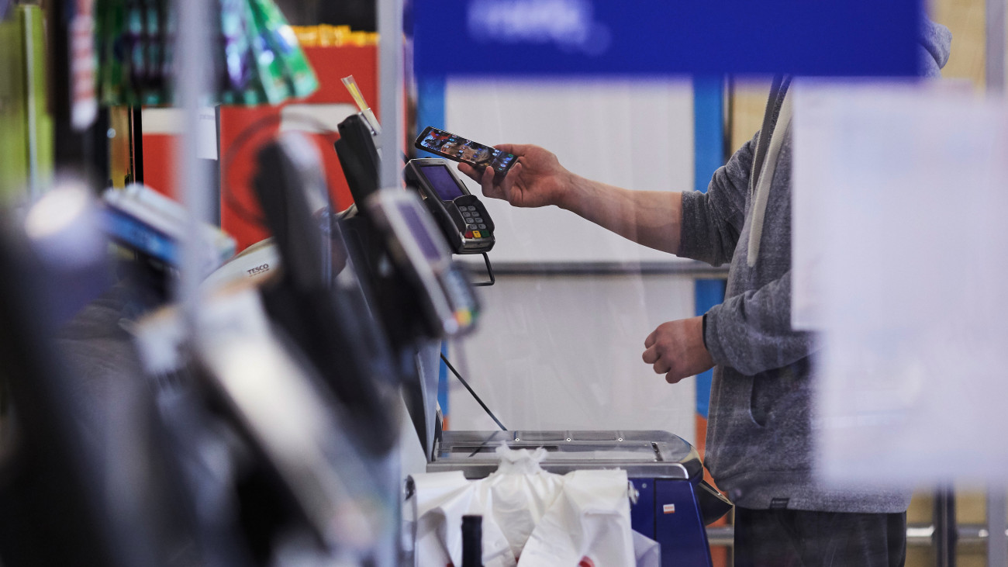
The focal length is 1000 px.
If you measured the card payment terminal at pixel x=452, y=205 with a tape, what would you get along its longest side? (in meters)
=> 0.18 m
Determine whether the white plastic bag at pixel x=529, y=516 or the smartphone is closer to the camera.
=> the white plastic bag
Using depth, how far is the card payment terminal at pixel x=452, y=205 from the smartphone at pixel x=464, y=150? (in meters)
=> 0.10 m
